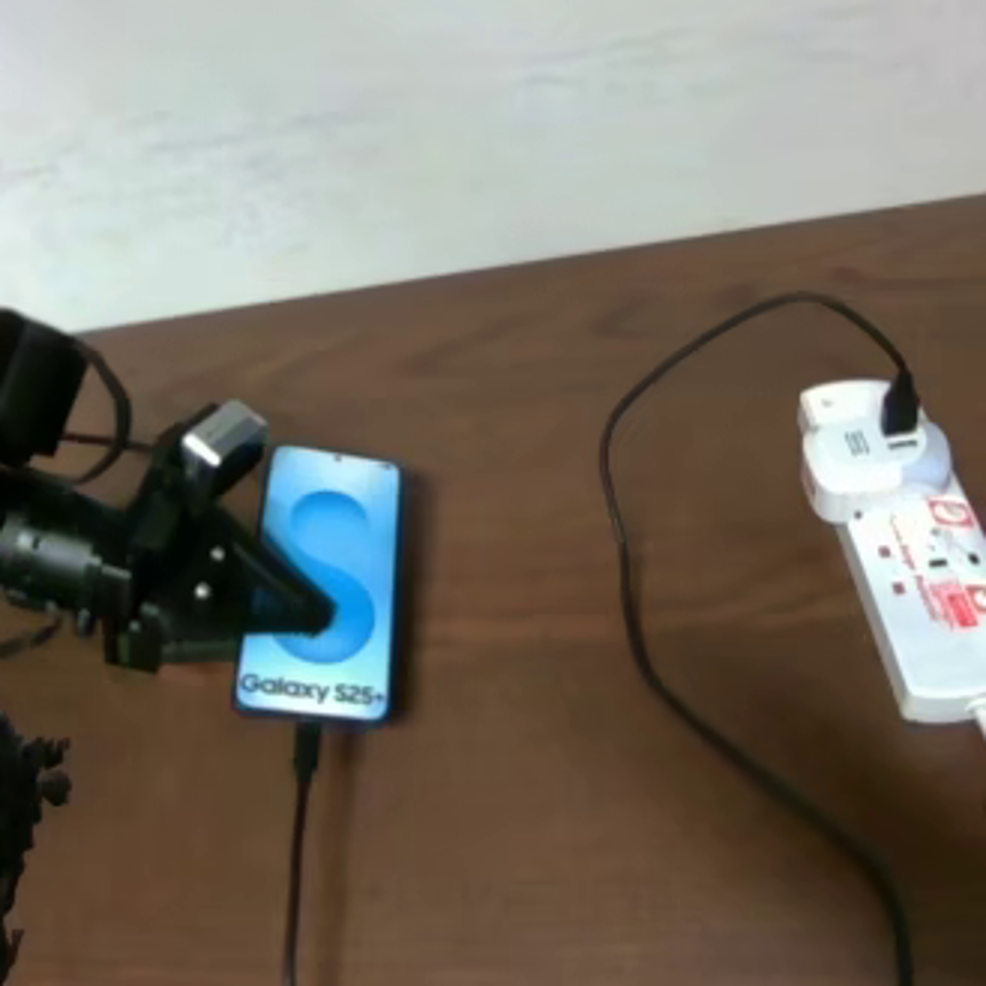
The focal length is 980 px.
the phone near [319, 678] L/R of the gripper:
Left
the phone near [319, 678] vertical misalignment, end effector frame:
Down by 23 cm
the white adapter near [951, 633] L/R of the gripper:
Right
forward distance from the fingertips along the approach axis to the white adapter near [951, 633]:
29 cm
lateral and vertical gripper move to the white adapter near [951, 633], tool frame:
Right by 20 cm; down by 18 cm
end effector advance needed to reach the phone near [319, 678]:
32 cm
